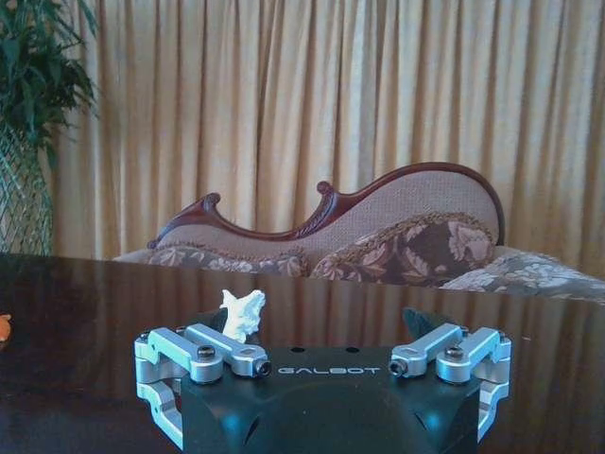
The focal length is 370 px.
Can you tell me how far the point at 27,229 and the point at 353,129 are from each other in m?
1.839

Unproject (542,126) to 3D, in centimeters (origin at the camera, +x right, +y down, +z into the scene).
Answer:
(138.0, -58.2, 207.4)

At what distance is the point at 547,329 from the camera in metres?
0.410

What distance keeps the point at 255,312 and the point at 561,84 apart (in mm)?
2430

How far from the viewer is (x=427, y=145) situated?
2197 millimetres

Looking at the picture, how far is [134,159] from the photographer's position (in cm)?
245.8

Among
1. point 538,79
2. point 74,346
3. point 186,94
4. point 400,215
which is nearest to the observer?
point 74,346

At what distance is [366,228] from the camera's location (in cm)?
165.9

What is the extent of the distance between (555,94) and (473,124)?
1.508ft

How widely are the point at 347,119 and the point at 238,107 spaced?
0.686 meters

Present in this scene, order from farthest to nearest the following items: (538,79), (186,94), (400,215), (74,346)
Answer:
(186,94)
(538,79)
(400,215)
(74,346)

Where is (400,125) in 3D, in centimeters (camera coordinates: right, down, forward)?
(60.4, -61.4, 218.2)

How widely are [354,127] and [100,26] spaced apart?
5.858 ft

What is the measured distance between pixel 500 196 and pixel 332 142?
101.8 centimetres

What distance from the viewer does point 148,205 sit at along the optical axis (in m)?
2.491

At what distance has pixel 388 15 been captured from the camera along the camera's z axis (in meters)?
2.139

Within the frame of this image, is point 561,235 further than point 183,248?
Yes

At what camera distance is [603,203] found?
2085 millimetres

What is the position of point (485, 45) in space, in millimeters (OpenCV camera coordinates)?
(1059, -1037, 2074)

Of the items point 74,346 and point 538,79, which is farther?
point 538,79

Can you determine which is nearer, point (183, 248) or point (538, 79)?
point (183, 248)

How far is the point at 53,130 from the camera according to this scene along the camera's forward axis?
243.8 centimetres

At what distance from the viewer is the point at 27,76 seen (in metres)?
1.737
